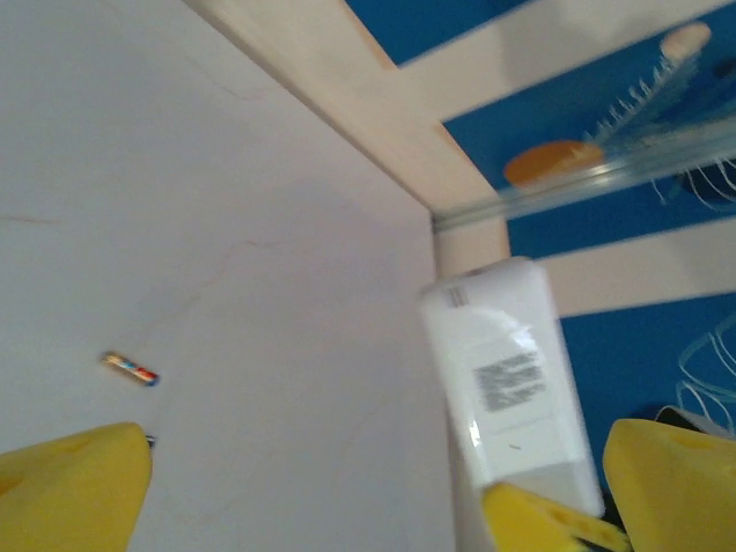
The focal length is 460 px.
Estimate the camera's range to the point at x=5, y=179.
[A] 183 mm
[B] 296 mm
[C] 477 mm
B
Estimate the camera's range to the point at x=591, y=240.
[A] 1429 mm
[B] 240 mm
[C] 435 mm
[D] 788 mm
D
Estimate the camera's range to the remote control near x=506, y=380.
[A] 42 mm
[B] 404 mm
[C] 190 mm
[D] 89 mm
C
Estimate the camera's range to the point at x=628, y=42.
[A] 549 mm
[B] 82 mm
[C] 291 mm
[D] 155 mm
A
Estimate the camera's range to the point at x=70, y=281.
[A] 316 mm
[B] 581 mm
A
